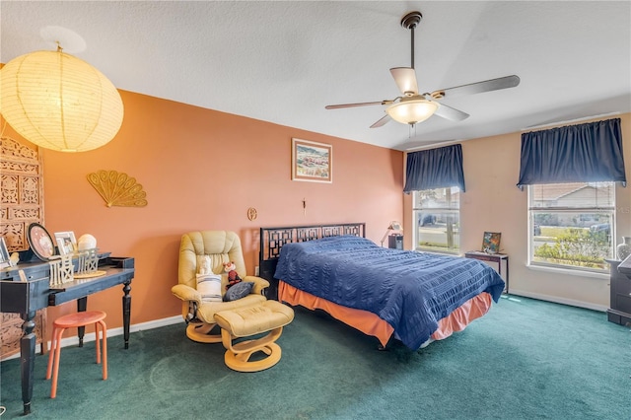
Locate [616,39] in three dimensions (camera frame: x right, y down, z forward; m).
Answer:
(2.51, -1.42, 2.35)

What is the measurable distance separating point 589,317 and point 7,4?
6.19 meters

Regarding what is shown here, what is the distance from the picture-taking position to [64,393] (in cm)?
199

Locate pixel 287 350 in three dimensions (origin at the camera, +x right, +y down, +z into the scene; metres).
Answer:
(-0.26, 1.30, 2.60)

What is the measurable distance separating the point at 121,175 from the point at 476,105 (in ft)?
14.1

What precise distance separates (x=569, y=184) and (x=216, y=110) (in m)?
4.95

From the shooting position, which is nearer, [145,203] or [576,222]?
[145,203]

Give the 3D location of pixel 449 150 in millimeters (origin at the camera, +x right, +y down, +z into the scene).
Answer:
(2419, -1080, 5098)

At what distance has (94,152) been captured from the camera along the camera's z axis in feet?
9.25

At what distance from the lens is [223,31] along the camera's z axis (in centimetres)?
227

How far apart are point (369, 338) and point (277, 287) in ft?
4.95

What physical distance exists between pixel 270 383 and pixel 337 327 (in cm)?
118

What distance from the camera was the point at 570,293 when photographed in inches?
154

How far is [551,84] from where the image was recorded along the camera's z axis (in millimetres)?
3049

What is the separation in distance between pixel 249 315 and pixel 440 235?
4261 millimetres

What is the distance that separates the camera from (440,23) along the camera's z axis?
2252 millimetres

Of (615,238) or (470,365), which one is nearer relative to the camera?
(470,365)

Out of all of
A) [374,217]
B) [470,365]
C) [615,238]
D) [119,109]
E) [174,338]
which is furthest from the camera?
[374,217]

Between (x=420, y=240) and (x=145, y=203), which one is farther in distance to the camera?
(x=420, y=240)

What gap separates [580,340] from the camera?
281 centimetres

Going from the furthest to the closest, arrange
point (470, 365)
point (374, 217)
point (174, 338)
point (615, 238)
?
point (374, 217) → point (615, 238) → point (174, 338) → point (470, 365)

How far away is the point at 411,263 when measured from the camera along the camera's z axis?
3047 millimetres

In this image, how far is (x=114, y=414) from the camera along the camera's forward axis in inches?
70.4
